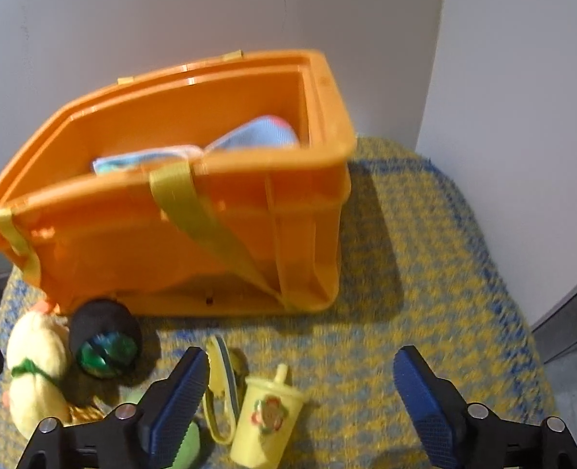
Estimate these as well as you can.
**Tell me how far into the scene the yellow-and-blue woven rug near (418,279) sits, measured from the camera. Answer in cm.**
About 24.0 cm

**Depth reading at the yellow toy cup near (268,424), in cm?**
About 14.6 cm

**how about the surface at (351,253), is it farther than 20 cm from the camera
Write 1 for yes and 0 for no.**
1

**How far away does the surface at (432,97) sit from the point where this was shot, in cm?**
About 36.1 cm

**As seen in the photo, which lies farther from the camera: the surface at (421,215) or the surface at (284,321)?**
The surface at (421,215)

**Give the depth of the surface at (519,208) relative to the camera. Answer in cm.**
About 22.9 cm

